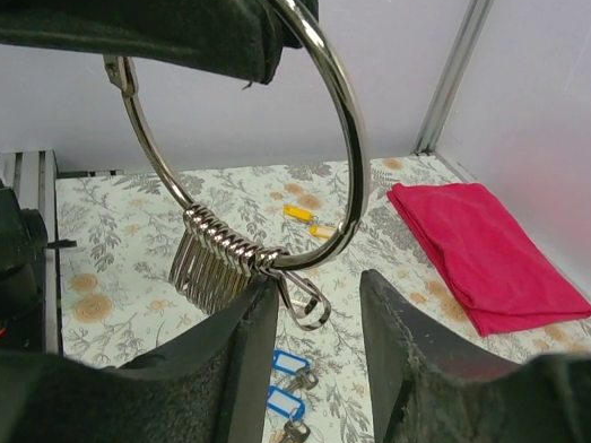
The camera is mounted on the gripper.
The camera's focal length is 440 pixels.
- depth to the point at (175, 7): 8.4 cm
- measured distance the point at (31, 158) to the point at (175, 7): 70.1 cm
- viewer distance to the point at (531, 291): 61.8 cm
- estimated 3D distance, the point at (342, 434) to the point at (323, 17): 61.5 cm
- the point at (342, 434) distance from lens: 42.7 cm
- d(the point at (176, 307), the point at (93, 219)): 18.9 cm
